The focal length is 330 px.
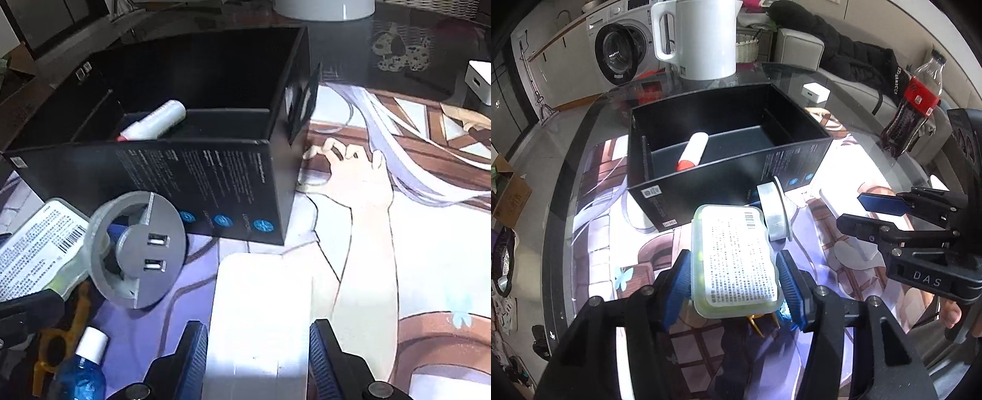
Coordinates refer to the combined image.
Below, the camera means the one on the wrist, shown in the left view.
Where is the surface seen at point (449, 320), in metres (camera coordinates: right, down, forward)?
(0.102, 0.057, 0.131)

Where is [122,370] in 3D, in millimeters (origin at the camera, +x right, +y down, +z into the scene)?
(-66, 86, 144)

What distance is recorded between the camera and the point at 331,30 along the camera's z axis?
1.145 ft

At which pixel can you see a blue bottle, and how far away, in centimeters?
(83, 370), 13.7 centimeters

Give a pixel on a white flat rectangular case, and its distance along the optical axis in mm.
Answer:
(258,360), 109 mm

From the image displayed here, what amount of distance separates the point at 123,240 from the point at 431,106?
0.247m

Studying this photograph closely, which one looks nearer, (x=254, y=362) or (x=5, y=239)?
(x=254, y=362)

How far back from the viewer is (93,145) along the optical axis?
0.479 ft

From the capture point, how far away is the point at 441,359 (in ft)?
0.394

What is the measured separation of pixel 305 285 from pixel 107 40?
2273mm

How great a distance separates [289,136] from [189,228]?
0.254 ft

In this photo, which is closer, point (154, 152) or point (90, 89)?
point (154, 152)

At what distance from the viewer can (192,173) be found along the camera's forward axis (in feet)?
0.483

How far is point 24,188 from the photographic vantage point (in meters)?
0.260

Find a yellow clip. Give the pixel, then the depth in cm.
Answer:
(57, 344), 15.4 cm

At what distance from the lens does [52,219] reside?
157 mm

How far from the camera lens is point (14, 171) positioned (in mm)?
284

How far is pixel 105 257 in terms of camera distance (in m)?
0.143

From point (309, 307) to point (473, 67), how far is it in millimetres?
284

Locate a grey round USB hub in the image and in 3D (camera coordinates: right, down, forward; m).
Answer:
[136, 248], at (-0.053, 0.022, 0.151)

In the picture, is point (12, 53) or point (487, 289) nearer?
point (487, 289)
